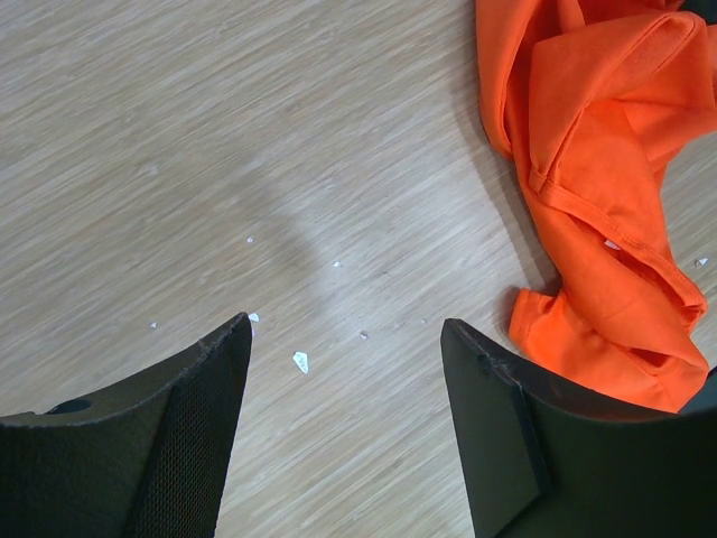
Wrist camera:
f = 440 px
Which is closer: point (137,181), point (499,408)? Point (499,408)
Can you tell how far the orange shirt near (604,168) is from the camera? A rough figure will do. 12 inches
depth from camera for point (530,93)
A rough figure will do. 11 inches
Determine the distance from point (499,408) to point (137,181). A rough figure will do. 10 inches
What depth would a depth sensor at the camera report for point (87,201)? A rough figure will do. 10 inches
What distance separates point (294,327) from the camera? A rough figure will do. 12 inches
